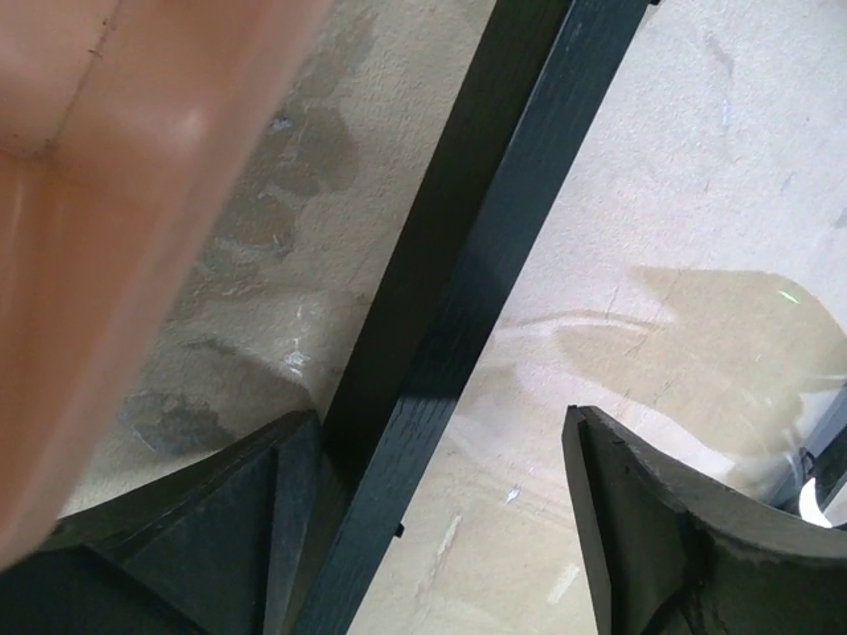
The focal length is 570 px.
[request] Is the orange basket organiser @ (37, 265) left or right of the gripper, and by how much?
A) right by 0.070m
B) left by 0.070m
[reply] B) left by 0.070m
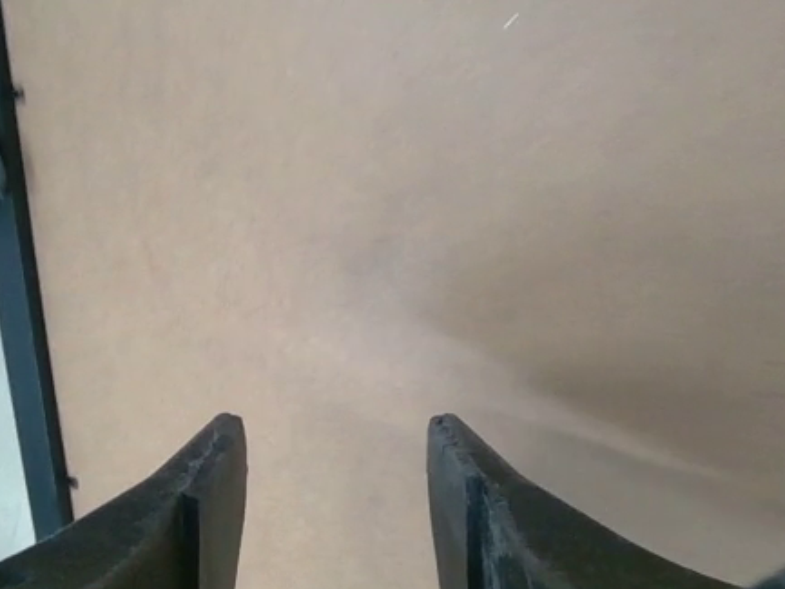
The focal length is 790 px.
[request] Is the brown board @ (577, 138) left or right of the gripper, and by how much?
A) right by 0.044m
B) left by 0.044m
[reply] A) right by 0.044m
